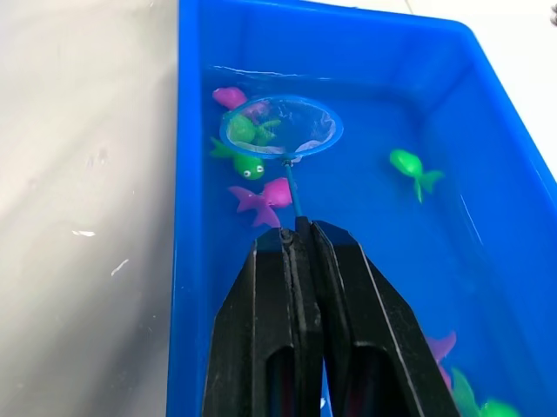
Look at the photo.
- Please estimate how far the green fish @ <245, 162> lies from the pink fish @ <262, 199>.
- 0.025 m or so.
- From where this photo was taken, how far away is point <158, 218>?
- Approximately 0.191 m.
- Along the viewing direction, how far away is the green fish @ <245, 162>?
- Its depth is about 0.202 m.
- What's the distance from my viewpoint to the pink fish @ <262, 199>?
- It's roughly 0.196 m from the lens.
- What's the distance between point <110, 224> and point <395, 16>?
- About 0.216 m.
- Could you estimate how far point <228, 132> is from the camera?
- Around 0.178 m.
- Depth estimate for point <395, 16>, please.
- The camera is 0.218 m from point <395, 16>.
